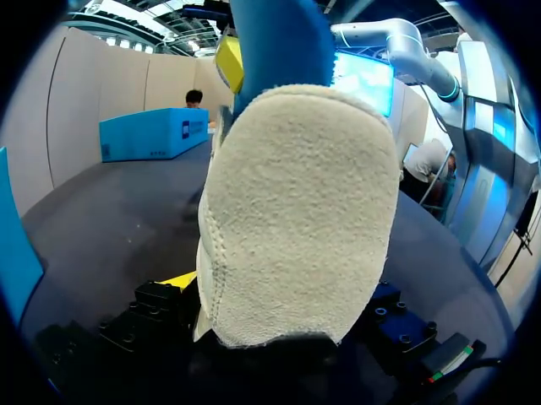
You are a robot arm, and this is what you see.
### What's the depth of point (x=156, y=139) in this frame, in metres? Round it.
0.38 meters.

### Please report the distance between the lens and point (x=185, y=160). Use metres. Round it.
0.41 meters.

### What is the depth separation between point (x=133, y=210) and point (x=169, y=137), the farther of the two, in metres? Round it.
0.19 meters.

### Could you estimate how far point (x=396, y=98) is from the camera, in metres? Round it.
1.65 meters.

